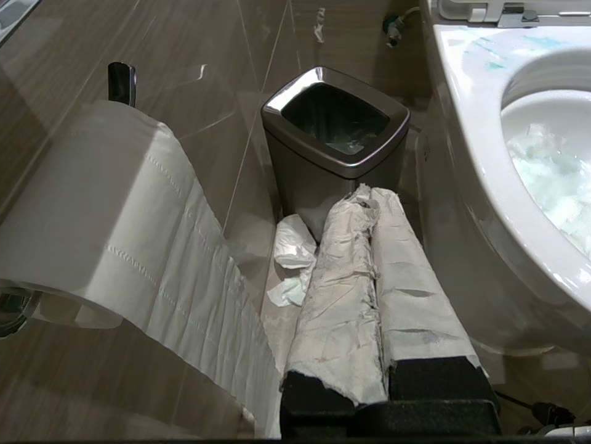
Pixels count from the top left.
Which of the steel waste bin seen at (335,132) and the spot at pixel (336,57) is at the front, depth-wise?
the steel waste bin seen at (335,132)

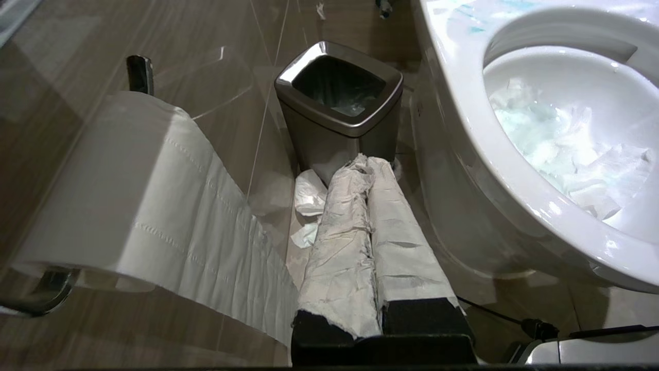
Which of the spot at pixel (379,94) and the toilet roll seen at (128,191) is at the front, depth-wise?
the toilet roll seen at (128,191)

